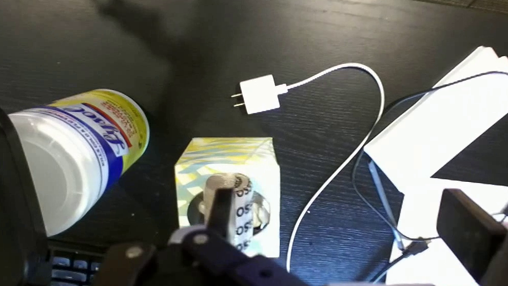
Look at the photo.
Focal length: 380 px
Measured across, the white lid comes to 2.2 in.
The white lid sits 12.7 in from the camera.
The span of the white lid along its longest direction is 3.7 in.
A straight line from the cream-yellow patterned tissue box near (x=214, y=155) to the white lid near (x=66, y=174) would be 6.2 in long.
